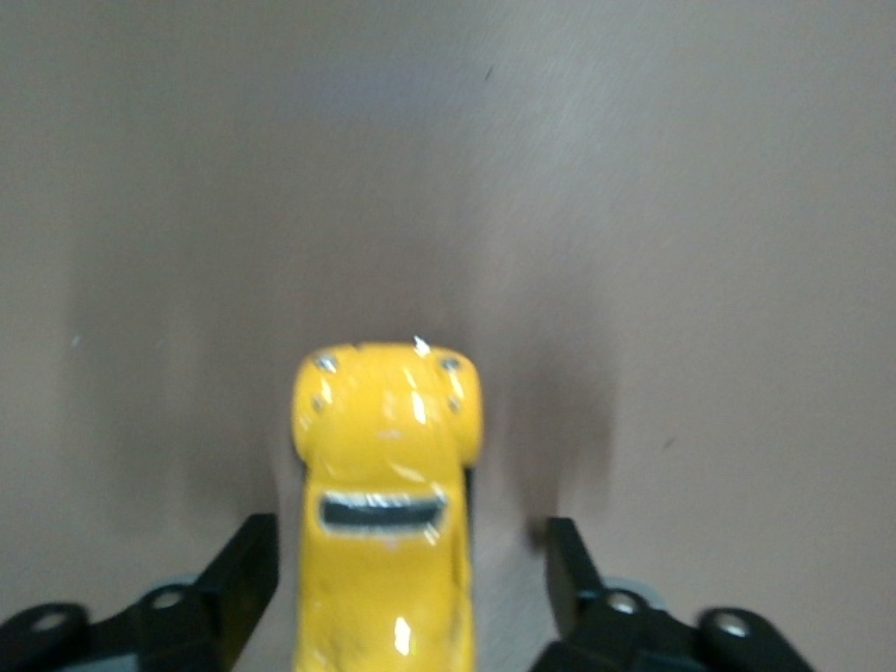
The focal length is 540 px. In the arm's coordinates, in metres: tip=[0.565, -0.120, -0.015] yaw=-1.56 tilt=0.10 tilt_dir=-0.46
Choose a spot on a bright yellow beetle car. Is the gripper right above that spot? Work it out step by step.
Bright yellow beetle car: pixel (385, 504)
Going straight down, the gripper lands at: (415, 535)
Error right in the image ≈ -0.006 m
Error up in the image ≈ 0.025 m
Image right, in the arm's axes = (cos(yaw), sin(yaw)) = (cos(-1.56), sin(-1.56)) = (0.011, -1.000)
Image up, in the arm's axes = (-sin(yaw), cos(yaw)) = (1.000, 0.011)
Move = error right × image right + error up × image up = -0.006 × (0.011, -1.000) + 0.025 × (1.000, 0.011) = (0.025, 0.006) m
New position = tip + move = (0.565, -0.120) + (0.025, 0.006) = (0.590, -0.114) m
Distance to move = √(0.025² + 0.006²) = 0.026 m
Lined up (within 0.02 m)? 0.026 ≥ 0.02, so no
